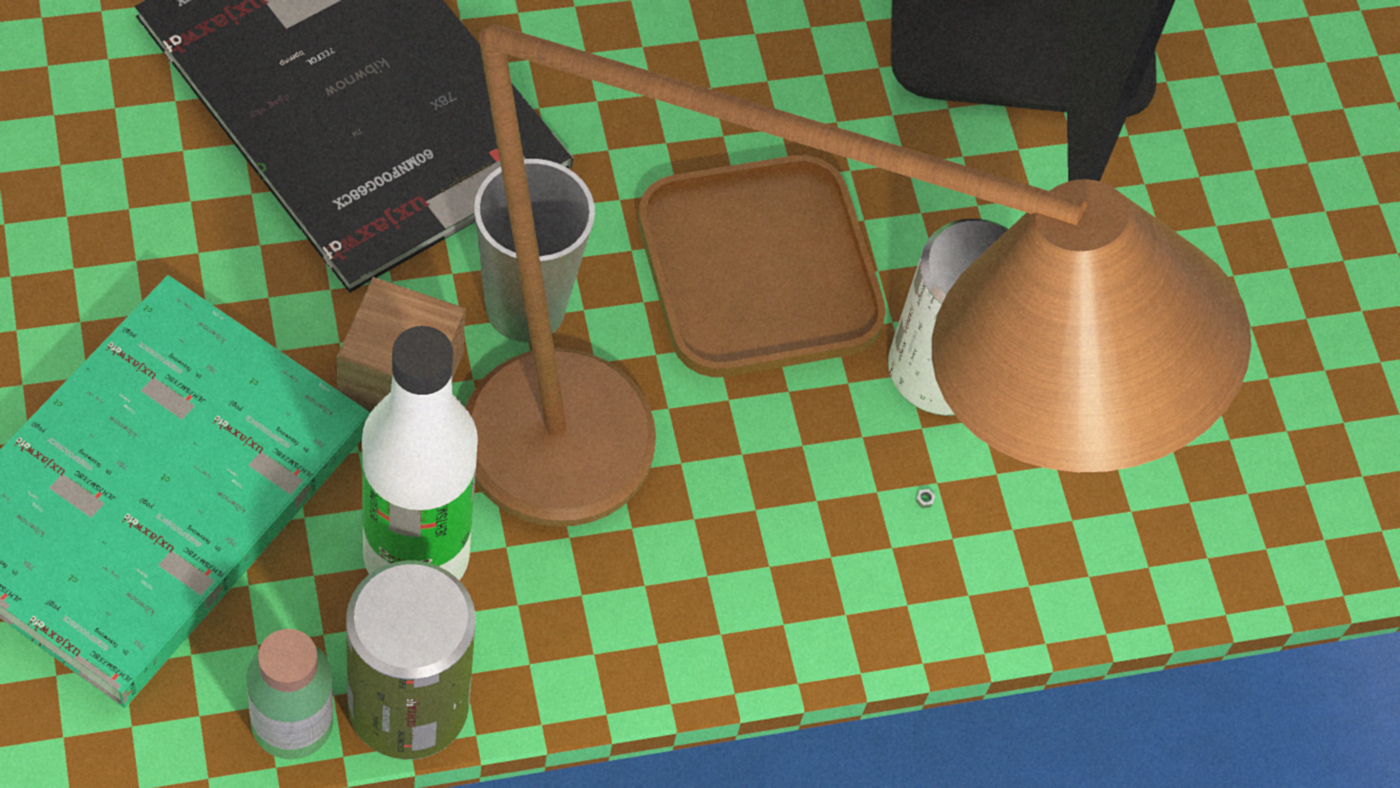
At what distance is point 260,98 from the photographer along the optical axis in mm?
1710

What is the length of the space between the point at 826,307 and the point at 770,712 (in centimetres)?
26.4

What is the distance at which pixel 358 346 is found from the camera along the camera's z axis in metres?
1.584

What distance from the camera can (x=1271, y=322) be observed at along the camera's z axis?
1.721 meters

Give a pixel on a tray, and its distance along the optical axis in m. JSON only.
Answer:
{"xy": [760, 266], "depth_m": 1.699}

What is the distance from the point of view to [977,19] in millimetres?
1795

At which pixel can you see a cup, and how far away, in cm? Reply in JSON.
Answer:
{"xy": [555, 233], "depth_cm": 163.8}

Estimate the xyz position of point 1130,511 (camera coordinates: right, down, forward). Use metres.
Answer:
(0.252, 0.069, 1.648)

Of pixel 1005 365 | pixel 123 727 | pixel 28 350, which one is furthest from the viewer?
pixel 28 350

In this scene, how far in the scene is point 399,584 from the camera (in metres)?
1.446

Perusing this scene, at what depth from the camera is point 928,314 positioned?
1.583 metres

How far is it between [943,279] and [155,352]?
0.450 meters

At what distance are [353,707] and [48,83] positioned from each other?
0.464 meters

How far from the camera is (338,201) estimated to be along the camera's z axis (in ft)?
5.514

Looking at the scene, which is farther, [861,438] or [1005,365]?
[861,438]

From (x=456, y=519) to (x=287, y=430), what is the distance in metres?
0.144

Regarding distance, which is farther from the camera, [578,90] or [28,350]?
[578,90]

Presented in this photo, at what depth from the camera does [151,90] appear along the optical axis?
1718 mm

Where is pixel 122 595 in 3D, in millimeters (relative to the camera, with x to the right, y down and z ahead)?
(-315, 110, 1535)
